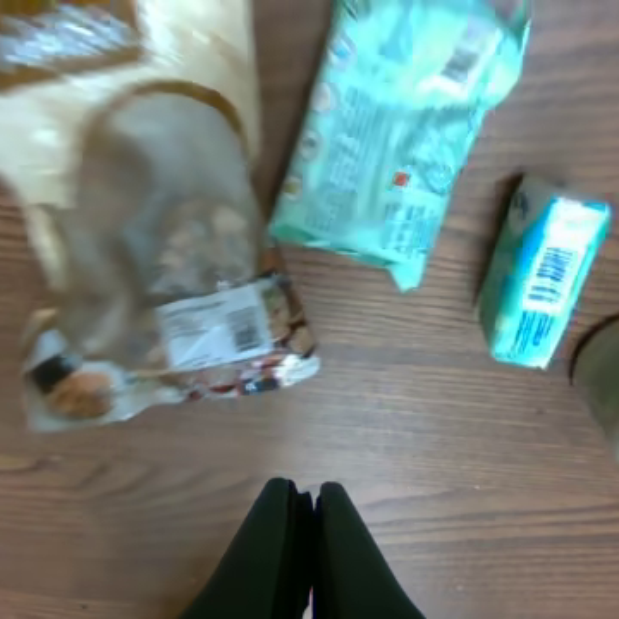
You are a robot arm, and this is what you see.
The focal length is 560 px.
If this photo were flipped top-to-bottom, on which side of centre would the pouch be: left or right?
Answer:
right
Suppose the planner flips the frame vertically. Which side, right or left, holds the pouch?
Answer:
right
